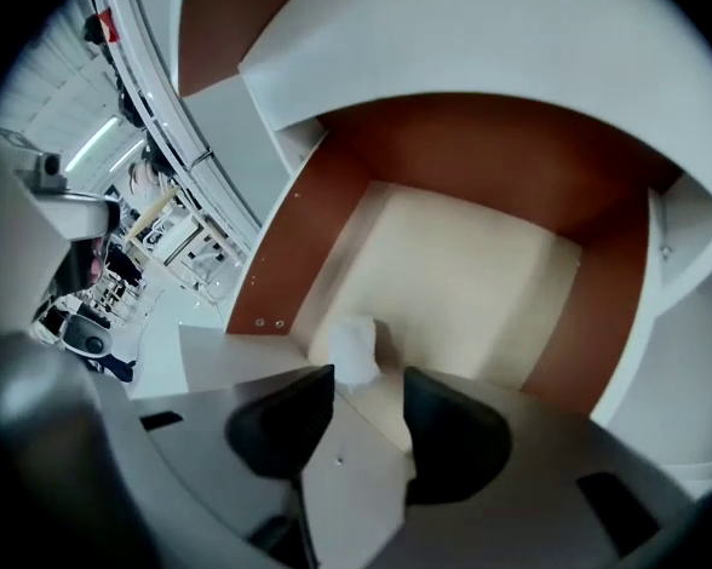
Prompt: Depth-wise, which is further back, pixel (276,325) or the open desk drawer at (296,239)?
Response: pixel (276,325)

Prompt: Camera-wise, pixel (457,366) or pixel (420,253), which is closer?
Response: pixel (457,366)

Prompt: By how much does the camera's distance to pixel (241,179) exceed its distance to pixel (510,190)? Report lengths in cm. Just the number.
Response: 33

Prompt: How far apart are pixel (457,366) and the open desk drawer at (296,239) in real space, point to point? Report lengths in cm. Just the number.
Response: 22

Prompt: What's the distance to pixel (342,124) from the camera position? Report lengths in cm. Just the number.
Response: 16

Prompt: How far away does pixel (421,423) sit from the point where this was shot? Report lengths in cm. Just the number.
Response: 7

